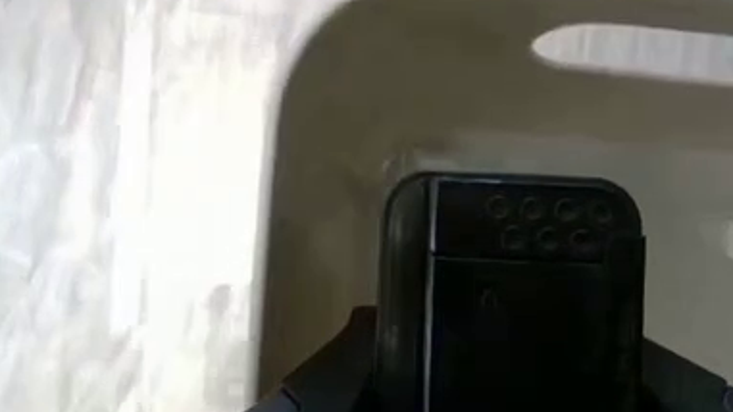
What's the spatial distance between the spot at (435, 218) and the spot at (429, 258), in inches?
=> 0.2 inches
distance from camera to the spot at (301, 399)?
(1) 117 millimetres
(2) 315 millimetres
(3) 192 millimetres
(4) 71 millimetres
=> (4)
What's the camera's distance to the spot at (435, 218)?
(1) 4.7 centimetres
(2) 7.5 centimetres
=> (2)
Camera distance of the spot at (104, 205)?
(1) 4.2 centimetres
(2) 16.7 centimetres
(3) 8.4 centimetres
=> (2)
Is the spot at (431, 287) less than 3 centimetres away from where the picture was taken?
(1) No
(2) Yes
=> (1)
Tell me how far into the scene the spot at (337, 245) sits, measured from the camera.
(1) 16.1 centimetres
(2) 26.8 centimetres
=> (1)
